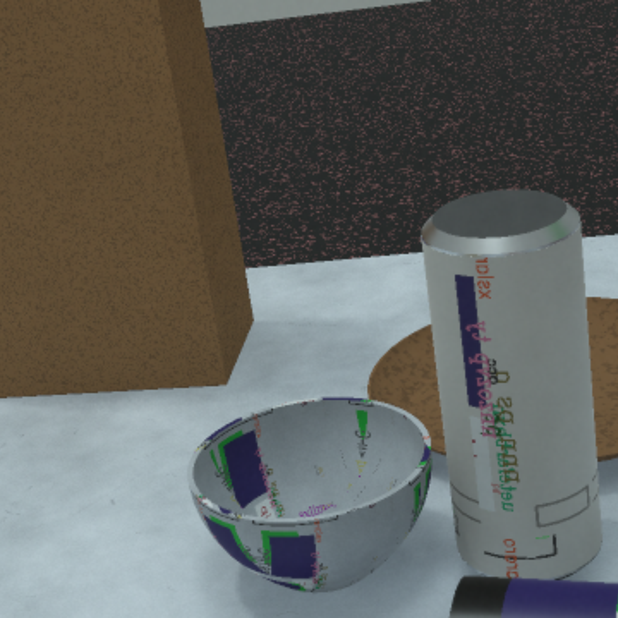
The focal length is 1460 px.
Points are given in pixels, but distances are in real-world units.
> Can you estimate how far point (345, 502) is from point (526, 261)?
~14.9 cm
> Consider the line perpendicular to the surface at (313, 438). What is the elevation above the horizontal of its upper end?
~17 degrees
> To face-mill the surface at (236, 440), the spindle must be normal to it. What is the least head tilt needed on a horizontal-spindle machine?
~7 degrees
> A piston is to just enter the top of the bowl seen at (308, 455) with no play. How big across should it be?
~8.6 cm
